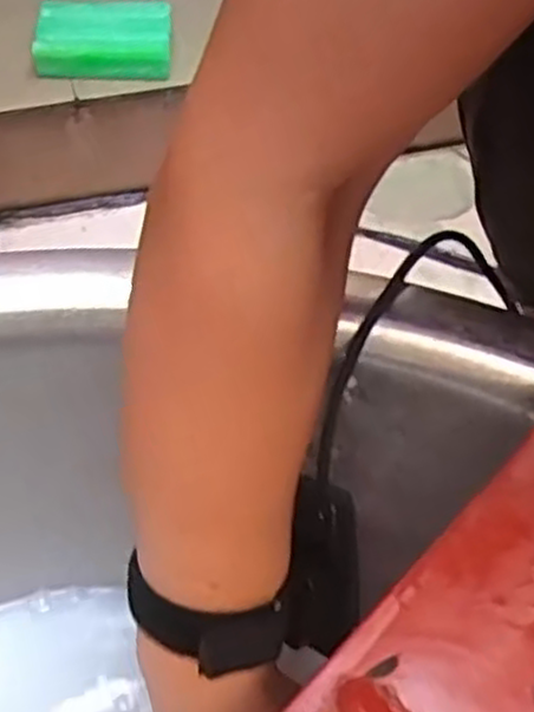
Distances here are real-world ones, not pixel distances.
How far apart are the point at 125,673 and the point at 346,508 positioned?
0.174m

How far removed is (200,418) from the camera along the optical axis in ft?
0.910

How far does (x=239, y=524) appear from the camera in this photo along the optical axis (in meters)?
0.304

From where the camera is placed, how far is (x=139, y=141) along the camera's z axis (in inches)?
25.58

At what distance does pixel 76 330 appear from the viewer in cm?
36.3

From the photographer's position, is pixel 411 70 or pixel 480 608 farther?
pixel 480 608

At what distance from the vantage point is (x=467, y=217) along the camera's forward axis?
0.452 meters

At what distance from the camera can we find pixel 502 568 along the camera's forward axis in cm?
30.7

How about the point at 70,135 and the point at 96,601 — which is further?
the point at 70,135

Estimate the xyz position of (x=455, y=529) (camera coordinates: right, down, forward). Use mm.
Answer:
(66, 61, 314)

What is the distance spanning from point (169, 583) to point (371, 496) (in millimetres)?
136

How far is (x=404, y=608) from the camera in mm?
306

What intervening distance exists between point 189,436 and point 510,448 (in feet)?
0.517

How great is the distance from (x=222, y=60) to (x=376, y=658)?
0.205m

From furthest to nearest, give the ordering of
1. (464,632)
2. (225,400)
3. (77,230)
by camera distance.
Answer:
(77,230)
(464,632)
(225,400)

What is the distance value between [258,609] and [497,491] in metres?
0.099

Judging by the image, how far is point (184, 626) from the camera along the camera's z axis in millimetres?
323

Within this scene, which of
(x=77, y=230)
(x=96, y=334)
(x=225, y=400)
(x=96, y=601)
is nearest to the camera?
(x=225, y=400)

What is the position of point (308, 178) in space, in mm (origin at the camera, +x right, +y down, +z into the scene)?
(12, -49, 230)

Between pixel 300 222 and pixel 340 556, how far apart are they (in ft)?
0.561

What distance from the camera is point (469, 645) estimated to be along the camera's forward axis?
0.987 ft

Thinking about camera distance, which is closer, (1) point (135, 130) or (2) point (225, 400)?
(2) point (225, 400)

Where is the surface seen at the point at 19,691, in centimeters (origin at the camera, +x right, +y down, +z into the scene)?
(-12.7, 17.0, 44.2)
